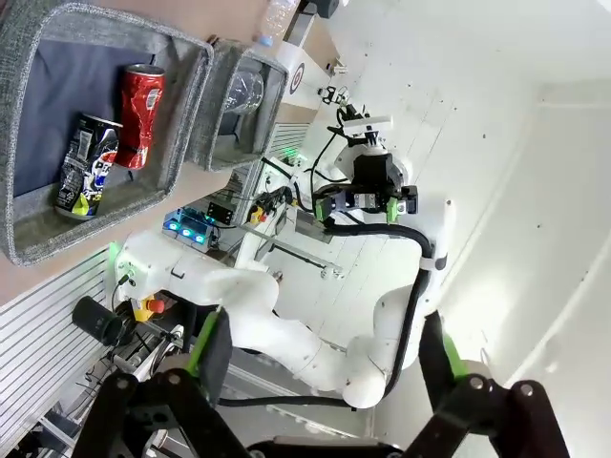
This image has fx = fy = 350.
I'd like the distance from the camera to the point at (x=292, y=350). Approx. 74.2 centimeters.
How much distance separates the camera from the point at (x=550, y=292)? Approx. 205.3 centimeters.
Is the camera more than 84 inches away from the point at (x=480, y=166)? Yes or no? Yes.
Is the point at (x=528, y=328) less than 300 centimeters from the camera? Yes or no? Yes.
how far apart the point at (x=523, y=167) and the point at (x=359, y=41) Approx. 216.3 centimeters.
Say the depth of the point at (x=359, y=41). Approx. 320.1 centimeters.
